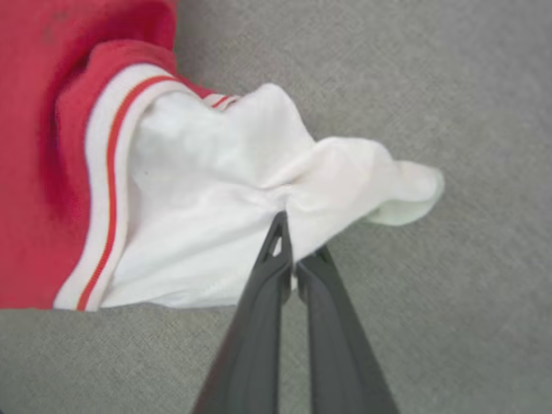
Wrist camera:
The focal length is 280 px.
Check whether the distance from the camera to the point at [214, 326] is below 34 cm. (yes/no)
Yes
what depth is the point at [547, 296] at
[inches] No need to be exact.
In this image, the depth of the point at [547, 296] is roughly 5 in.
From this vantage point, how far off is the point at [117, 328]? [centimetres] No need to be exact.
From where the picture was taken, the point at [117, 328] is about 15 cm away.
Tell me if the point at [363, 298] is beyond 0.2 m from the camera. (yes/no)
No
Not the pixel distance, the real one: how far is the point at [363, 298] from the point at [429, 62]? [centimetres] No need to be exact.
The 3D distance between the point at [363, 298] and the point at [429, 62] comes to 14 cm.
